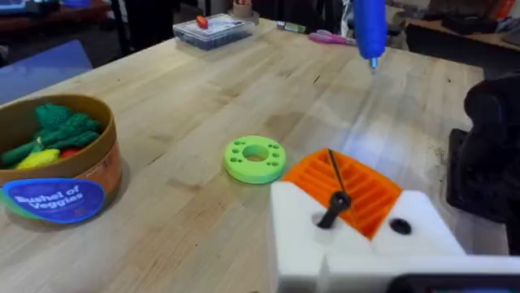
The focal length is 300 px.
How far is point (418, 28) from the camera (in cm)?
159.2
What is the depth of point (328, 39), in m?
0.86
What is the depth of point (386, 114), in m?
0.57
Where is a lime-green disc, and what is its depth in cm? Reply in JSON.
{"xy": [255, 158], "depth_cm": 43.6}
